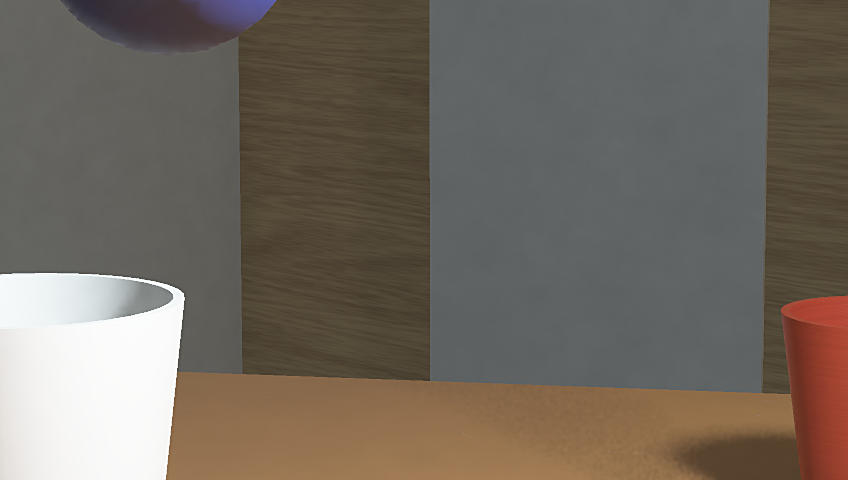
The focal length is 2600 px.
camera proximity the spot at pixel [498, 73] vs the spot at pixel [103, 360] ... the spot at pixel [103, 360]
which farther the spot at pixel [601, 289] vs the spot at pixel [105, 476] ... the spot at pixel [601, 289]
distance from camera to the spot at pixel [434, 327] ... 3175 millimetres
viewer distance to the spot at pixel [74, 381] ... 679 millimetres
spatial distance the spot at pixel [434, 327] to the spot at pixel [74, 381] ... 2500 millimetres
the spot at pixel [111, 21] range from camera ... 534 millimetres
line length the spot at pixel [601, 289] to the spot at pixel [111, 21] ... 2613 millimetres
